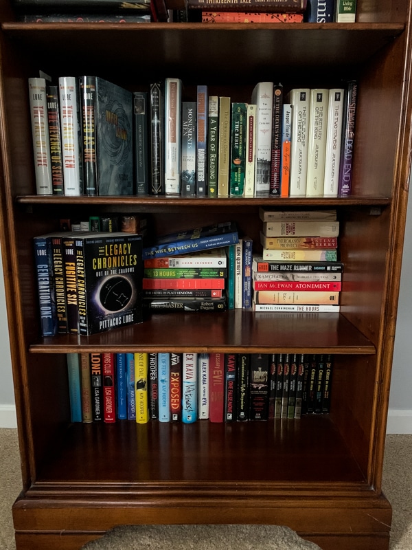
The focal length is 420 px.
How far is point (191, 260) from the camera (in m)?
1.185
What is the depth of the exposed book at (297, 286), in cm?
118.4
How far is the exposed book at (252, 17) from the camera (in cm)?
92.0
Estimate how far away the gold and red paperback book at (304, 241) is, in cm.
117.7
